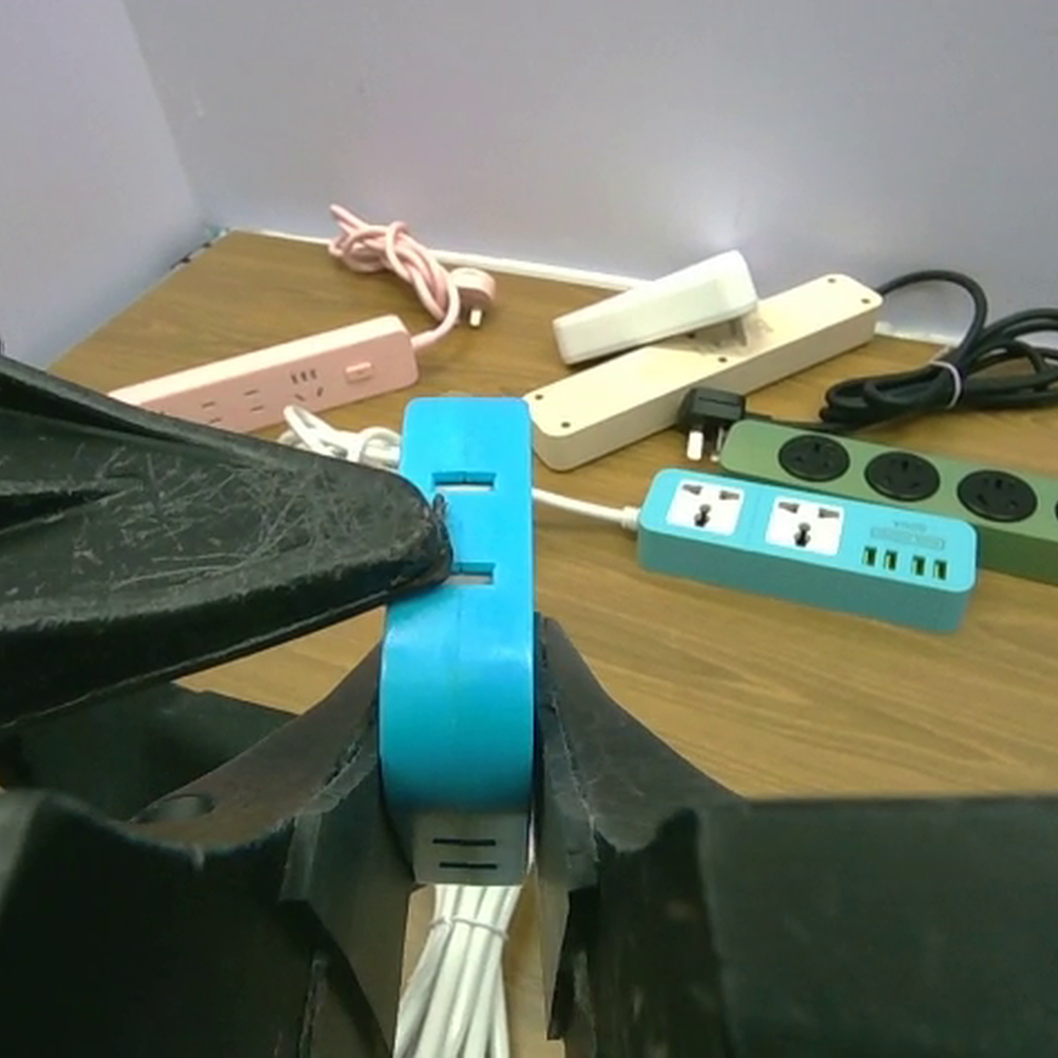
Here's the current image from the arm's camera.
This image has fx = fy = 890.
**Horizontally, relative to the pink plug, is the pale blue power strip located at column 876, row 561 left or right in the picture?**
right

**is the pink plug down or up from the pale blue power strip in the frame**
up

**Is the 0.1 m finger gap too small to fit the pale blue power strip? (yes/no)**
no

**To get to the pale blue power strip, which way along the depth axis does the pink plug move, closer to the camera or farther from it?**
closer

